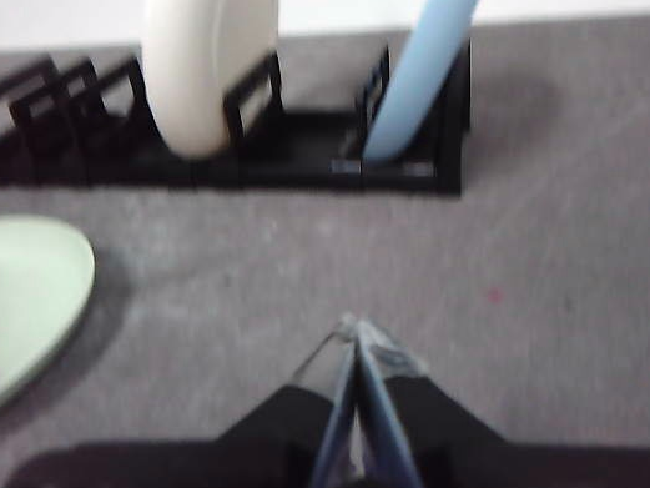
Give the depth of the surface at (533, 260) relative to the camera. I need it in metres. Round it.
0.33
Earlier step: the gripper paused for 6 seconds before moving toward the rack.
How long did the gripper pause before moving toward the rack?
6 seconds
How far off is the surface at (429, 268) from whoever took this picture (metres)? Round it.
0.33
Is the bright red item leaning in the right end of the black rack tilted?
It's tilted, but it's blue, not red
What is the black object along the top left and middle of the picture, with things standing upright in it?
A dish rack
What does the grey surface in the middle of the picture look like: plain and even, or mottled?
Mottled
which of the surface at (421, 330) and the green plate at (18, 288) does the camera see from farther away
green plate at (18, 288)
